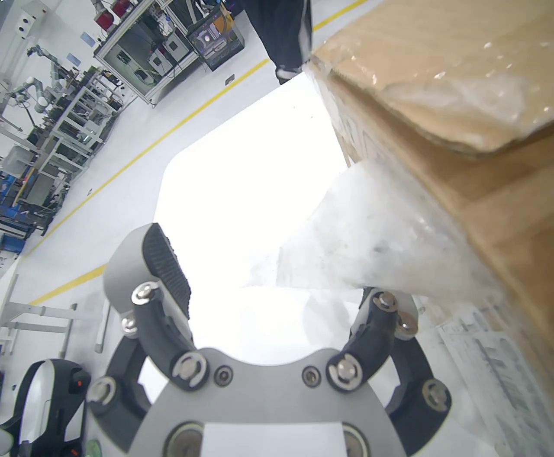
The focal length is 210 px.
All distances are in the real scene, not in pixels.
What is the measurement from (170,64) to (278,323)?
10.938ft

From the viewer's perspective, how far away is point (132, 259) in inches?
3.55

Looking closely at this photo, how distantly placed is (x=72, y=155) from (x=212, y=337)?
5.215 metres

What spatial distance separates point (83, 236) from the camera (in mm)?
2349

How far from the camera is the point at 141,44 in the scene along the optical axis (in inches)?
95.51

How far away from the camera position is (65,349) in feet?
5.133

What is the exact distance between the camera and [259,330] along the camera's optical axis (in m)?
0.244

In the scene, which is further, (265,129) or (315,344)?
(265,129)

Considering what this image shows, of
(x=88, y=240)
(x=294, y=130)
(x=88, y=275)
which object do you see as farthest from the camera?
(x=88, y=240)

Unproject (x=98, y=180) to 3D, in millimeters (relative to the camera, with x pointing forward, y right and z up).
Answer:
(2903, -2508, 733)

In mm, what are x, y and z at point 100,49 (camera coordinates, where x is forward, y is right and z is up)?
(2235, -2031, 2173)

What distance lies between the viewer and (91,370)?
130.6 cm

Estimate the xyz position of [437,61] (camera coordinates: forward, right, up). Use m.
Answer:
(0.064, 0.058, 0.058)

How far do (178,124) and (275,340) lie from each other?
8.212ft

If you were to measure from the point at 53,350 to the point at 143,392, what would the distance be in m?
2.579

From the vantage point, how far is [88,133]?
3468 mm

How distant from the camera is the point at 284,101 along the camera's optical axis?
386 mm

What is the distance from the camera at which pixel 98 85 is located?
12.664ft

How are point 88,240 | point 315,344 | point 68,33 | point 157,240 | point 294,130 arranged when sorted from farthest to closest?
1. point 68,33
2. point 88,240
3. point 294,130
4. point 315,344
5. point 157,240

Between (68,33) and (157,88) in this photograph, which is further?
(68,33)

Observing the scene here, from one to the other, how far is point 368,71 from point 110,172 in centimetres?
354.5

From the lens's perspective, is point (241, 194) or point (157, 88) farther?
point (157, 88)

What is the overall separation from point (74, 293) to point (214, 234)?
248.3 cm
